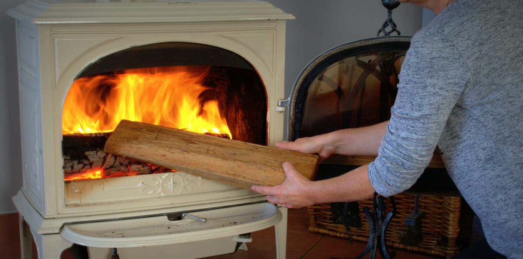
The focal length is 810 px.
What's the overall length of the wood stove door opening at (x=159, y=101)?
0.40m
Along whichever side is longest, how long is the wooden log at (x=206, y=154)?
0.40m
